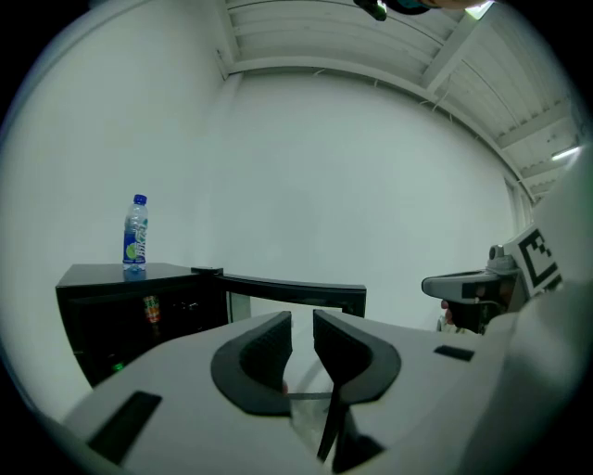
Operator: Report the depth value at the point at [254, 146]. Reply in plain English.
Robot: 76.9 cm, roughly.
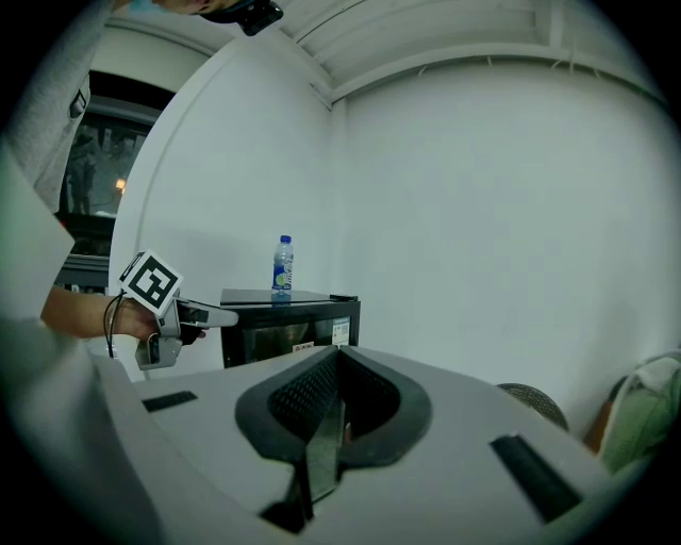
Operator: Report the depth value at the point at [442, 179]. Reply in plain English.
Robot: 67.7 cm, roughly.
